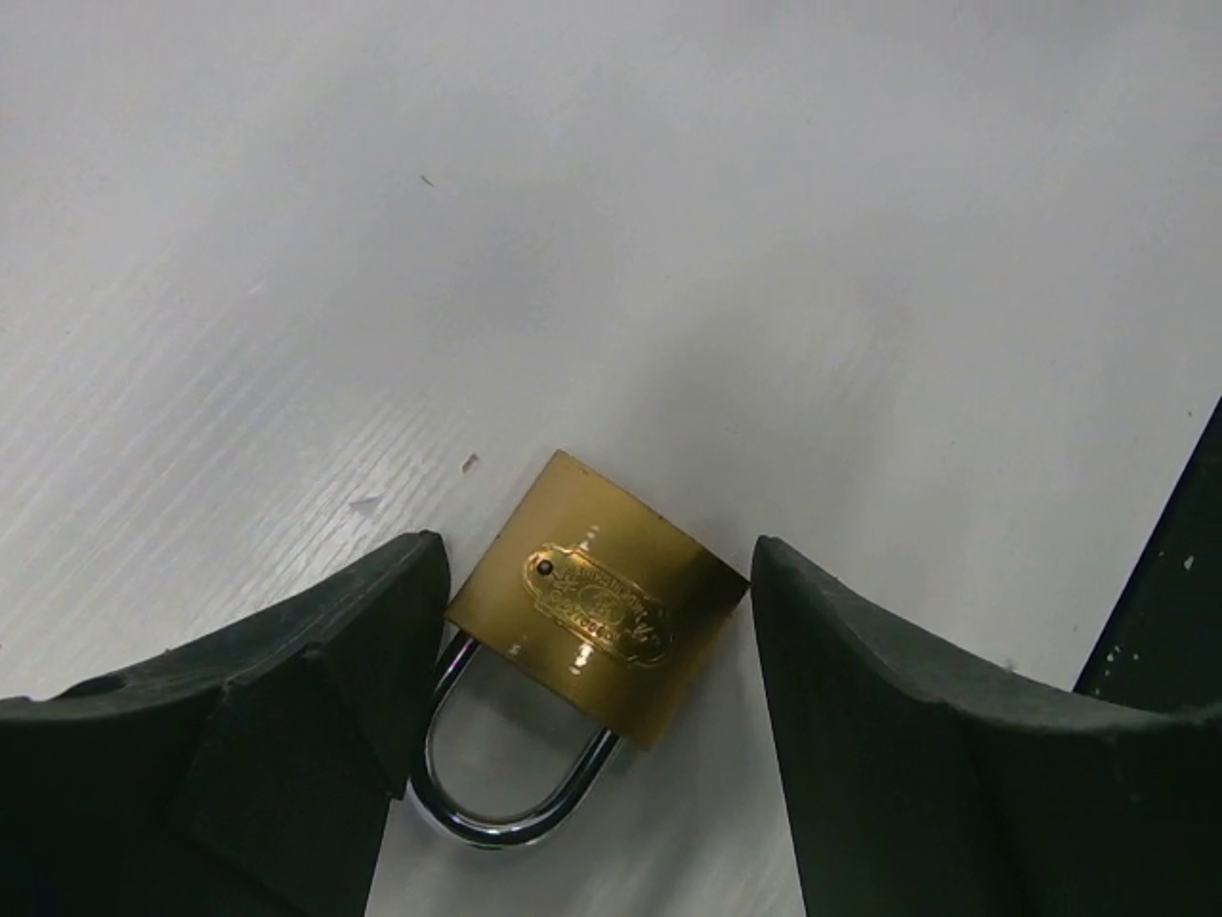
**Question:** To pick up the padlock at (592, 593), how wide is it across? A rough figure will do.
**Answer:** 4 cm

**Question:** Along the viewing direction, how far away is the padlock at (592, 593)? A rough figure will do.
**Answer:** 13 cm

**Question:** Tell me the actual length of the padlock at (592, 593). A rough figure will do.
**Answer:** 8 cm

